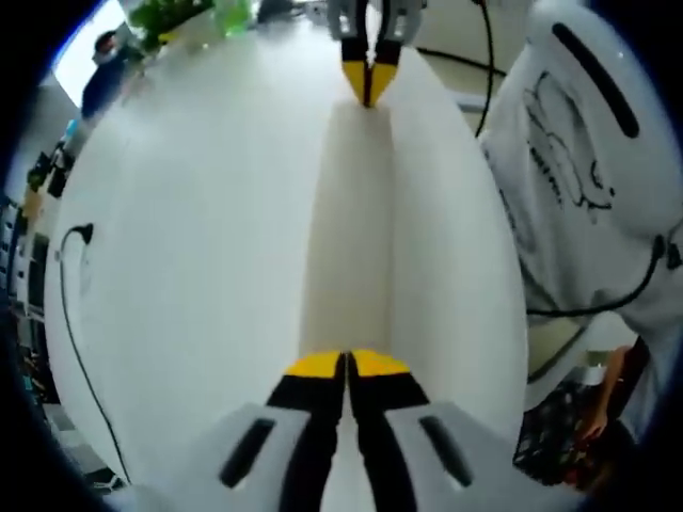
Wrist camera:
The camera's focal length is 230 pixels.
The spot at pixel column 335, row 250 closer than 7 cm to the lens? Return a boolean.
false

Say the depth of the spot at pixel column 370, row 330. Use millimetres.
123 mm.

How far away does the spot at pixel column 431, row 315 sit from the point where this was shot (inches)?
The camera is 6.1 in from the spot at pixel column 431, row 315.

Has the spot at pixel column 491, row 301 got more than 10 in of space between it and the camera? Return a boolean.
false

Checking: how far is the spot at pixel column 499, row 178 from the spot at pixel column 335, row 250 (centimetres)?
roughly 21.4 cm

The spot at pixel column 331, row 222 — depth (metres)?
Estimated at 0.143 m.

